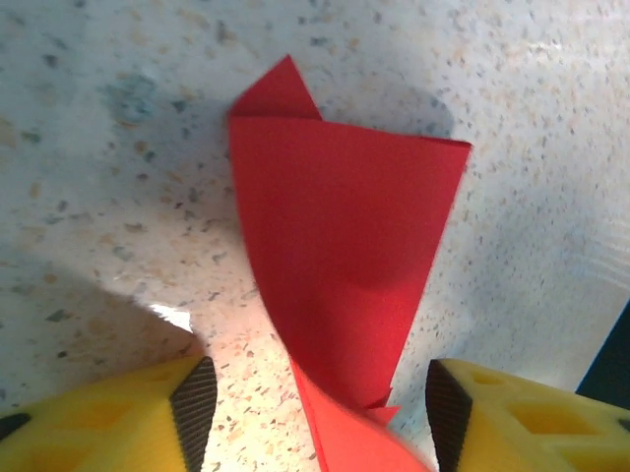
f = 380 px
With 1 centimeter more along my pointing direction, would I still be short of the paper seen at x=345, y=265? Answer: yes
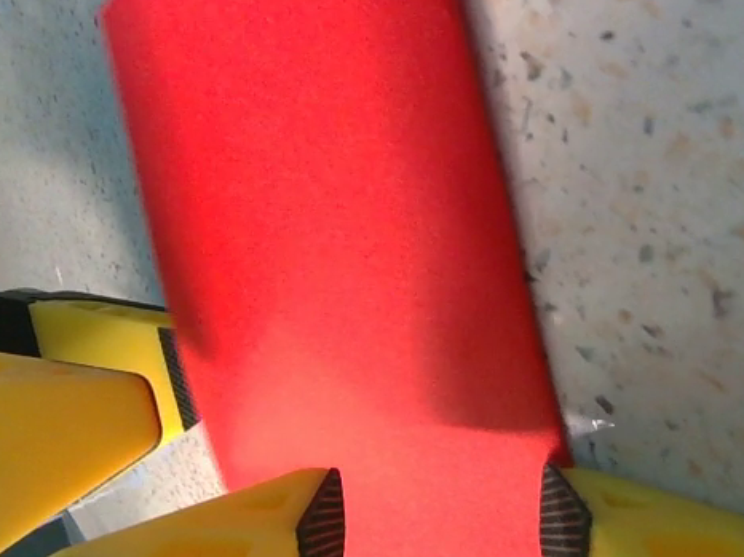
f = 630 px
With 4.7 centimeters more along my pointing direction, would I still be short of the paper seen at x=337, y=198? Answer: no
